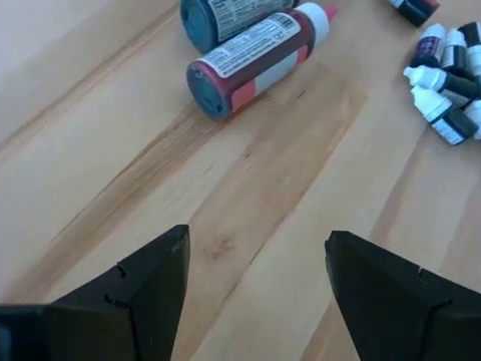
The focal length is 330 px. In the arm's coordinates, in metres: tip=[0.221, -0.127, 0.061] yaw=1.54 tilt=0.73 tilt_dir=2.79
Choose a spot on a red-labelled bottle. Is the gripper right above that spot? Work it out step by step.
Red-labelled bottle: at (239, 69)
Going straight down, the gripper lands at: (216, 259)
Error right in the image ≈ 0.003 m
Error up in the image ≈ 0.094 m
Image right, in the arm's axes = (cos(yaw), sin(yaw)) = (cos(1.54), sin(1.54)) = (0.031, 1.000)
Image up, in the arm's axes = (-sin(yaw), cos(yaw)) = (-1.000, 0.031)
Move = error right × image right + error up × image up = 0.003 × (0.031, 1.000) + 0.094 × (-1.000, 0.031) = (-0.094, 0.006) m
New position = tip + move = (0.221, -0.127) + (-0.094, 0.006) = (0.127, -0.121) m
Distance to move = √((-0.094)² + 0.006²) = 0.094 m
Lined up (within 0.02 m)? 0.094 ≥ 0.02, so no
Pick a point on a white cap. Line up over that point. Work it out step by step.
White cap: at (480, 110)
Going straight down, the gripper lands at: (216, 259)
Error right in the image ≈ 0.176 m
Error up in the image ≈ 0.101 m
Image right, in the arm's axes = (cos(yaw), sin(yaw)) = (cos(1.54), sin(1.54)) = (0.031, 1.000)
Image up, in the arm's axes = (-sin(yaw), cos(yaw)) = (-1.000, 0.031)
Move = error right × image right + error up × image up = 0.176 × (0.031, 1.000) + 0.101 × (-1.000, 0.031) = (-0.096, 0.179) m
New position = tip + move = (0.221, -0.127) + (-0.096, 0.179) = (0.125, 0.052) m
Distance to move = √((-0.096)² + 0.179²) = 0.203 m
Lined up before moving (within 0.02 m)? 0.203 ≥ 0.02, so no
